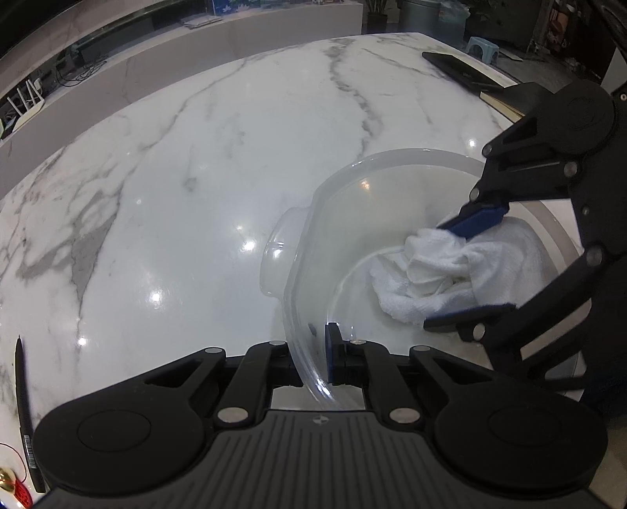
> Find the depth of the black phone at [458, 70]. Answer in metres.
0.353 m.
> Checking: how far is the cloth at [443, 274] from my camera right now, in metres?
0.147 m.
> I'd like the distance from the camera to the white marble table at [195, 176]. Answer in metres.
0.240 m.
> Can you measure the cloth at [443, 274] to the notebook at [505, 104], in metres?
0.340 m.
> Tell me if the notebook at [505, 104] is beyond 0.2 m from the camera. Return a boolean.
True
> I need to know if the surface at [406, 495] is closer than 0.082 m to the camera. Return a boolean.
True
> For this image, is the camera closer to the surface at [551, 124] or not, when compared with the surface at [147, 437]? Return a boolean.
False
